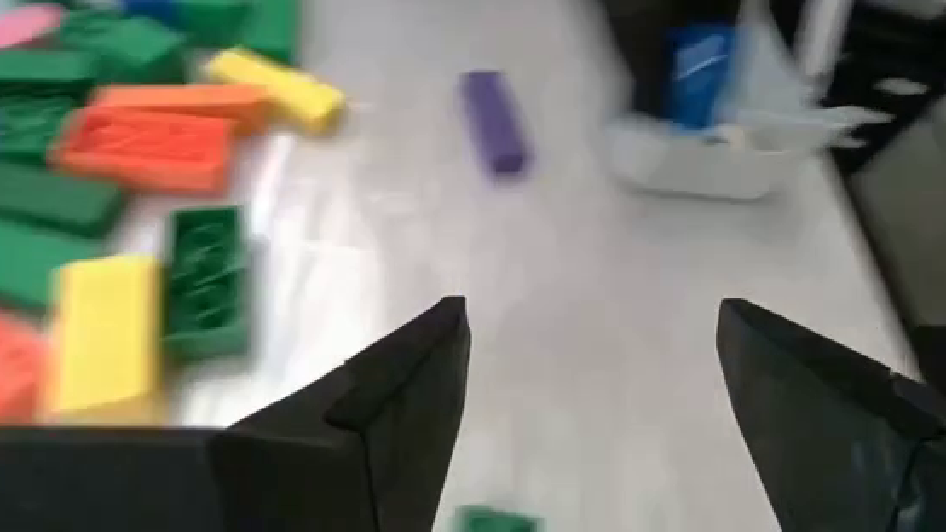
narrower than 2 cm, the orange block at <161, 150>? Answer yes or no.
no

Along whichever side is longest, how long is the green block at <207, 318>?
6.7 cm

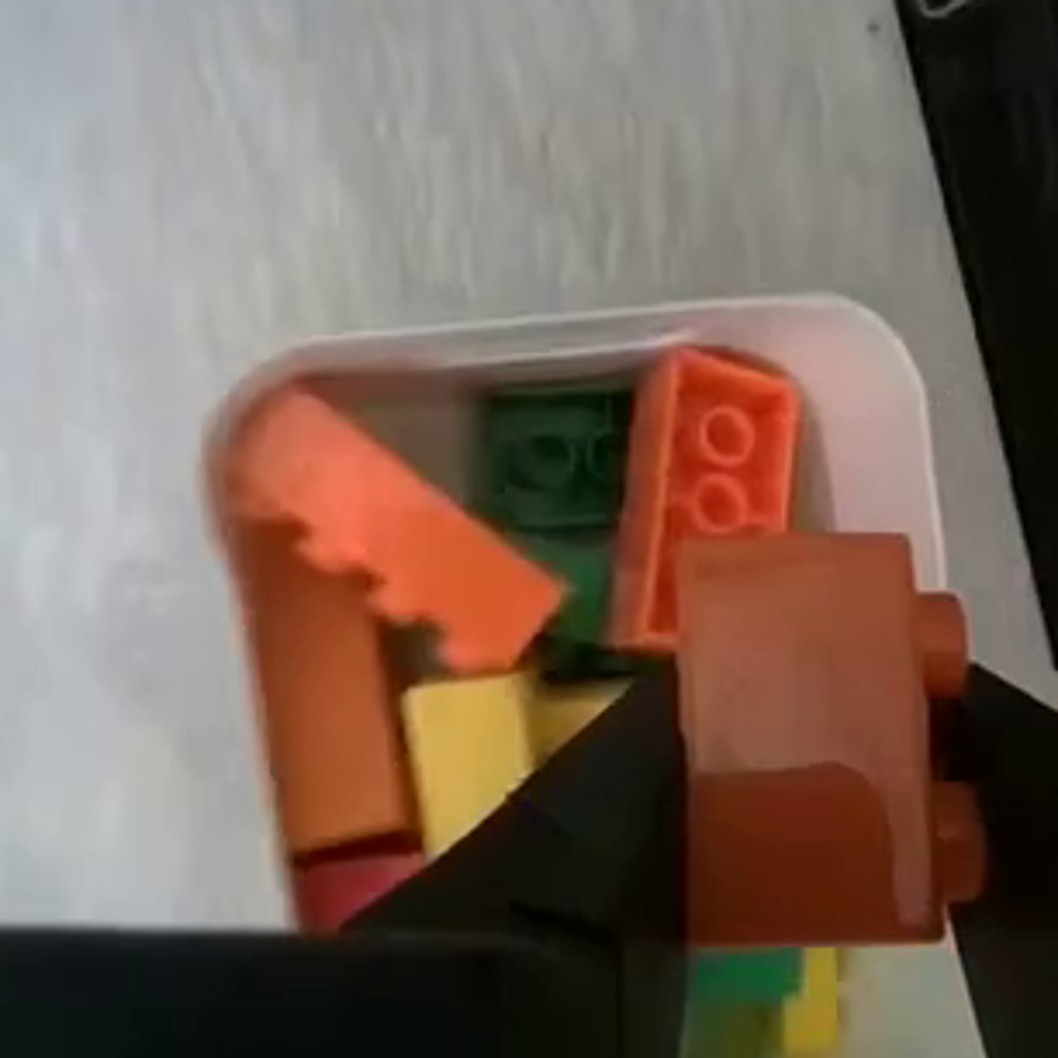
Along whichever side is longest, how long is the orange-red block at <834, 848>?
3.1 cm

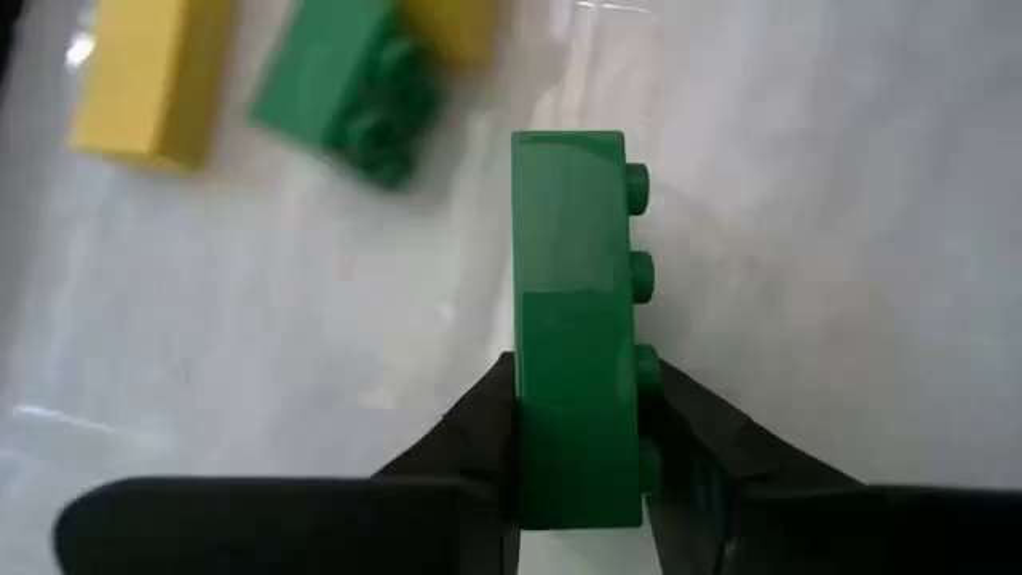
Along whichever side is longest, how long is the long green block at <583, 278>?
6.0 cm

